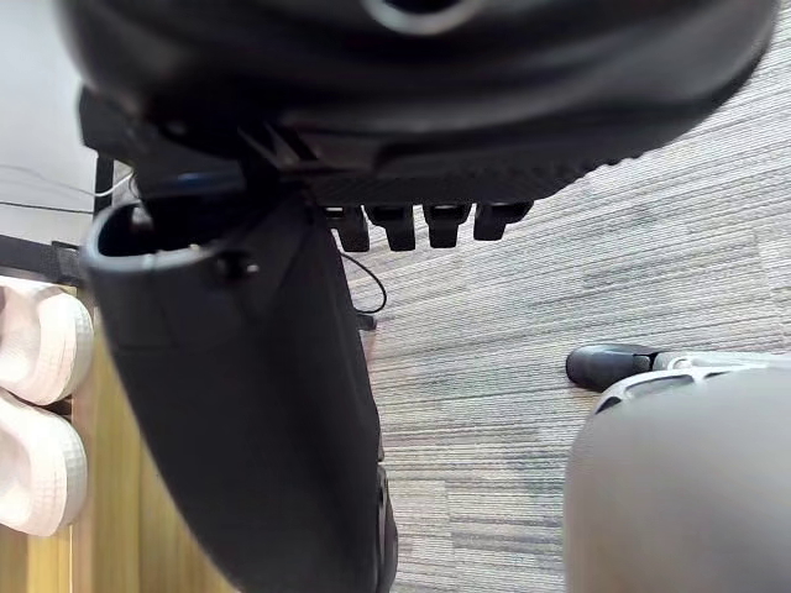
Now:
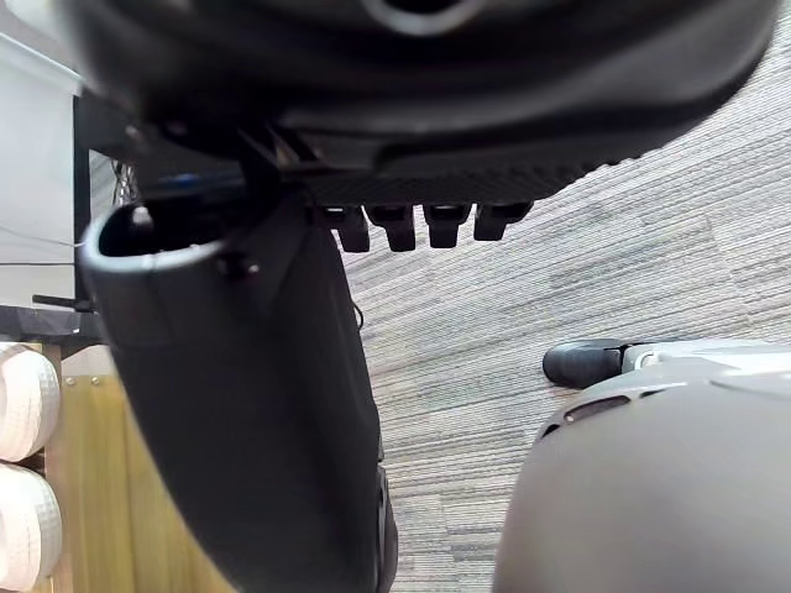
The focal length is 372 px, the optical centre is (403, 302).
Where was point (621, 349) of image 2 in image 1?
[650, 356]
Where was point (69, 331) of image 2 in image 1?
hidden
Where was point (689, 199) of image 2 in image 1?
[738, 211]
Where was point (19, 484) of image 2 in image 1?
[48, 427]
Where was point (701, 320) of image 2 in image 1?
[735, 336]
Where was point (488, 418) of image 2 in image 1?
[503, 411]
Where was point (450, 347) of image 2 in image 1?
[471, 337]
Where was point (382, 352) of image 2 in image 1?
[400, 335]
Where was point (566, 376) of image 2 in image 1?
[590, 377]
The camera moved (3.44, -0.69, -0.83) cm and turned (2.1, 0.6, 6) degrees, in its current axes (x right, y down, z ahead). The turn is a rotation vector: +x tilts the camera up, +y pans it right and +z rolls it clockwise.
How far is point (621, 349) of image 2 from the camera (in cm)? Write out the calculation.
Same point in image 1: (650, 356)
Lens distortion: small
Without the rotation = (650, 356) rotated by (-2.1, -0.6, -6) degrees = (651, 344)
Disparity in x = 651 - 621 = 30 px
Pixels from centre = 651 - 403 = 248 px
Depth = (focal length × move right - pixels from centre × move ahead) / disparity = (372 × 3.44 - 248 × (-0.83)) / 30 = (1279.68 - (-205.84)) / 30 = 1485.52 / 30 = 49.5 cm
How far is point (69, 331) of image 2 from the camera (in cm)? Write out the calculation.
Same point in image 1: hidden, so can't triangulate
Estimated depth ≈ 31.6 cm
